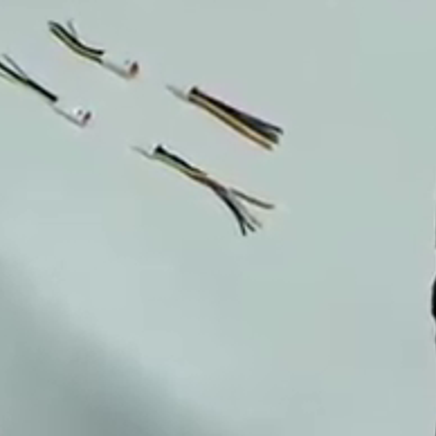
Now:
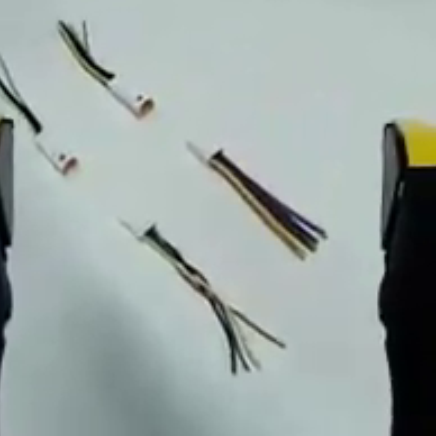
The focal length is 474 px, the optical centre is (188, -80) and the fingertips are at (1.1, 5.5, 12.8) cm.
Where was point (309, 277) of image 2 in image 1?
[278, 160]
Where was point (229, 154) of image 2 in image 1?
[200, 89]
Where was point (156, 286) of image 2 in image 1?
[170, 185]
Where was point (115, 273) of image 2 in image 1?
[136, 181]
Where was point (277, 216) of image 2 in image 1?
[246, 124]
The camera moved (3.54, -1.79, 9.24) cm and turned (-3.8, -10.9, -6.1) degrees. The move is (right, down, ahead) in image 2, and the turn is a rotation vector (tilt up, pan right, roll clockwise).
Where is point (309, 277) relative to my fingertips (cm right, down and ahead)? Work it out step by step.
Same point in image 1: (278, 160)
Lens distortion: too large to triangulate
Depth ≈ 15.2 cm
Right of the camera ≈ 5.0 cm
Down from the camera ≈ 14.9 cm
Offset = (right, down, depth) − fingertips = (5.0, 14.9, 15.2) − (1.1, 5.5, 12.8) = (3.9, 9.4, 2.4) cm
Would closing now pinch that exact spot? no
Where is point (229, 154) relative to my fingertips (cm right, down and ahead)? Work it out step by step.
Same point in image 1: (200, 89)
Lens distortion: too large to triangulate
Depth ≈ 21.2 cm
Right of the camera ≈ 2.0 cm
Down from the camera ≈ 11.5 cm
Offset = (right, down, depth) − fingertips = (2.0, 11.5, 21.2) − (1.1, 5.5, 12.8) = (0.9, 6.0, 8.4) cm
Would closing now pinch that exact spot? no
